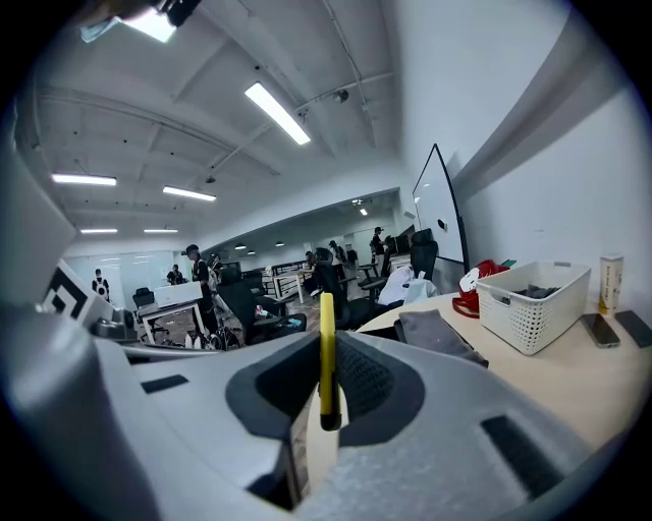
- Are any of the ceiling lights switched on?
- Yes, several are lit.
- Distance from camera to the point at pixel <326, 326>: does it exceed 0.055 m? Reply YES or NO.
- YES
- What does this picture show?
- It shows a fisheye view from a gripper over a desk in a busy, white-walled office or workshop with people and chairs in the background.
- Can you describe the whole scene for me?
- A grey gripper holding a narrow yellow object fills the foreground, beside a light wooden table with a white basket, a phone and a few other items on it. Behind it is a large room with black office chairs, desks and several people in dark clothing. Bright strip lights hang from a white ceiling, and a whiteboard stands near the right-hand wall.
- Depth to the point at pixel <433, 331>, please. Answer in a sentence.
- It's 0.29 m away.
- Find the distance between the spot at pixel <320, 228> and the camera. Tell me briefly.
- Roughly 4.82 m from the viewpoint.
